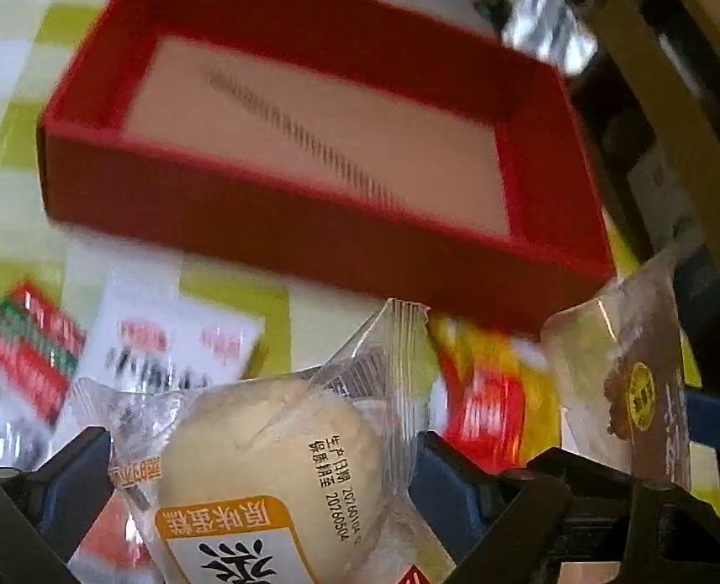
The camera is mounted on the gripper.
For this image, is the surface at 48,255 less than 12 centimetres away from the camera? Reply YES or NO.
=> NO
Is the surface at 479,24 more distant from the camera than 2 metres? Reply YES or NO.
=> NO
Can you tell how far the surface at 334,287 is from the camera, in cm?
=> 32.2 centimetres
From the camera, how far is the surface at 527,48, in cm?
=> 81.8 centimetres
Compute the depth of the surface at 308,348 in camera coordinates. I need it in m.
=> 0.300 metres
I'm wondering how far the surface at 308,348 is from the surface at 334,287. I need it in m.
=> 0.039 metres
